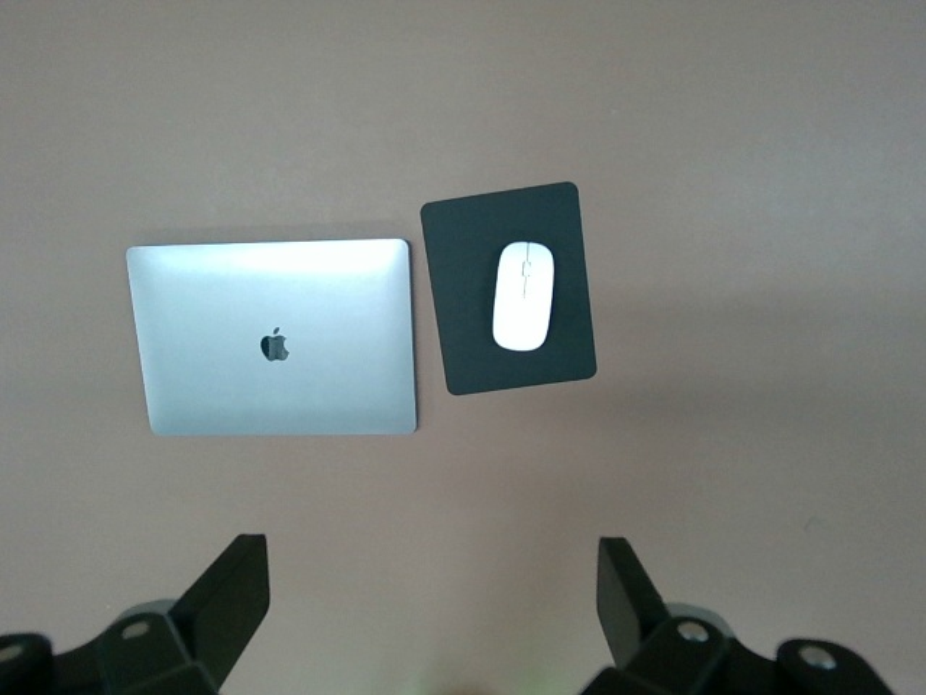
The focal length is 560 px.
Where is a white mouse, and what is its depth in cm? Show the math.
Location: (525, 264)
Edges: (518, 351), (528, 243)
Apparent size = sqrt((528 - 518)^2 + (351 - 243)^2) = 108 px
Real size ≈ 11.0 cm
Distance = focal length * real size / apparent size = 560 * 11.0 / 108 = 57.0 cm
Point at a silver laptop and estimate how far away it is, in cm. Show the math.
Location: (268, 339)
Edges: (138, 343), (412, 335)
Apparent size = sqrt((412 - 138)^2 + (343 - 335)^2) = 274 px
Real size ≈ 30.4 cm
Distance = focal length * real size / apparent size = 560 * 30.4 / 274 = 62.1 cm
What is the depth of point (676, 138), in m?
0.561
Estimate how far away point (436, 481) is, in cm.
64.1
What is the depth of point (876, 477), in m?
0.623
